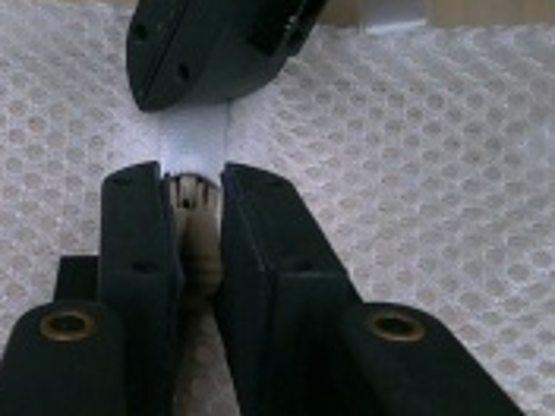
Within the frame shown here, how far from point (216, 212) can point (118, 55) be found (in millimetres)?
43

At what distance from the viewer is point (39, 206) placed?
0.112m

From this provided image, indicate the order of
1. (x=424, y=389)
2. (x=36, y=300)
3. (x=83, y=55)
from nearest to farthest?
1. (x=424, y=389)
2. (x=36, y=300)
3. (x=83, y=55)

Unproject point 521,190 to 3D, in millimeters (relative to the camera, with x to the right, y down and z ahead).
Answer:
(41, -3, 129)

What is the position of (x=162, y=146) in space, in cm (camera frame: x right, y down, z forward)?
(-2.0, -1.1, 11.8)

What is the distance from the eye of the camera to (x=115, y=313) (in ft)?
0.230

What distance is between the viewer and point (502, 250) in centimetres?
12.5

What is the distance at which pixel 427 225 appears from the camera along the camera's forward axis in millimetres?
125

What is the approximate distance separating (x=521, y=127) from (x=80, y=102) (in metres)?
0.079

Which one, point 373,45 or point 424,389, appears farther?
point 373,45

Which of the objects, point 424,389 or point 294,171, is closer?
point 424,389

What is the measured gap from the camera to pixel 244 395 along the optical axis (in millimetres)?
83

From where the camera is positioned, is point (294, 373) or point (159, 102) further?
point (159, 102)

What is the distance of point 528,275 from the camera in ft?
0.409

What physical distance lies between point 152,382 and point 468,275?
0.067 meters

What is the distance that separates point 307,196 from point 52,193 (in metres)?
0.044

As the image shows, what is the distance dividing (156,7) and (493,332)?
7.7cm

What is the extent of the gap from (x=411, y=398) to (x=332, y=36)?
8.6cm

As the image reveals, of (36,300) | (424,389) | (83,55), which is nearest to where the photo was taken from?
(424,389)

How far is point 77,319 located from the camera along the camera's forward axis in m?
0.069

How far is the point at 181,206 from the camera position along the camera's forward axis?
0.332 feet

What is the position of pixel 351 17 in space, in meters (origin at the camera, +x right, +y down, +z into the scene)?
(0.014, -0.038, 0.143)

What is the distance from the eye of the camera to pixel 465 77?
13.3 centimetres
